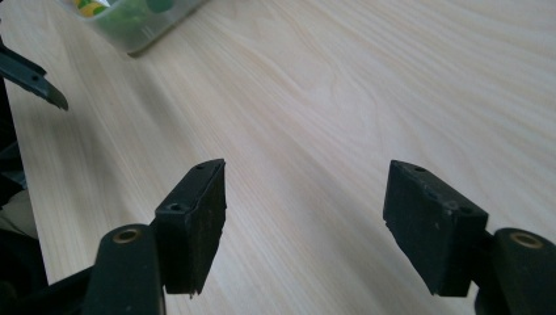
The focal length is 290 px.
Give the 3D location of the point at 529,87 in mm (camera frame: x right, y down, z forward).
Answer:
(145, -40, 163)

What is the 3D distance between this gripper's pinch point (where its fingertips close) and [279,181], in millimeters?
72

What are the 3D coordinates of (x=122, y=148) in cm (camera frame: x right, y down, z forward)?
(-12.9, -0.7, 23.6)

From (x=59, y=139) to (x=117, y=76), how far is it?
0.079 m

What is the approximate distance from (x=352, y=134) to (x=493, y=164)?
0.254 feet

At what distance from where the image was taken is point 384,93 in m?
0.188

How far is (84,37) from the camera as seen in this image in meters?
0.321

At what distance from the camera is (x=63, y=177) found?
0.793 feet

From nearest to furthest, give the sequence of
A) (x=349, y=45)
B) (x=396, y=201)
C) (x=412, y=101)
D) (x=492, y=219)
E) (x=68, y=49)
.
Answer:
(x=396, y=201), (x=492, y=219), (x=412, y=101), (x=349, y=45), (x=68, y=49)

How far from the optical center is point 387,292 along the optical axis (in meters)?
0.143

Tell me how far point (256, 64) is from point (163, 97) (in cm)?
8.6

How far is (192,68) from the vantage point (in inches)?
9.87

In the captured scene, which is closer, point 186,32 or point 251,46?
point 251,46

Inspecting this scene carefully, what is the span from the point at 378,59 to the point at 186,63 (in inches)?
6.43

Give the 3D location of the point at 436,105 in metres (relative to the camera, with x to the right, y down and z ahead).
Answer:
(0.098, -0.032, 0.175)

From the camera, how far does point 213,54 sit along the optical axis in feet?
0.823

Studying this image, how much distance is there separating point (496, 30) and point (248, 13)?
19.1 centimetres

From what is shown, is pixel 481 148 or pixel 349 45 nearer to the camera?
pixel 481 148

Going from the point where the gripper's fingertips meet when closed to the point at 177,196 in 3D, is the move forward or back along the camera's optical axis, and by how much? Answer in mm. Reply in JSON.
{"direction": "back", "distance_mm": 37}

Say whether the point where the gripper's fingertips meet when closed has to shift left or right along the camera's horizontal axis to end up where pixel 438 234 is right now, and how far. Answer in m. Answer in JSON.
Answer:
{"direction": "right", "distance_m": 0.033}

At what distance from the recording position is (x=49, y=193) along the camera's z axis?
0.783 feet

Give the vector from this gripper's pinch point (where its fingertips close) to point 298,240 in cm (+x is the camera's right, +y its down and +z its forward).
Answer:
(0.3, 4.2, 5.3)

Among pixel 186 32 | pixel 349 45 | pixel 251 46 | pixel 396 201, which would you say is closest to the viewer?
pixel 396 201

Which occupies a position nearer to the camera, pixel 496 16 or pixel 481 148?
pixel 481 148

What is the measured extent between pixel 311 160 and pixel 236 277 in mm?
84

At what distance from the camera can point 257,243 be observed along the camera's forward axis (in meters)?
0.172

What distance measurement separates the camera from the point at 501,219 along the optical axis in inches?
5.57
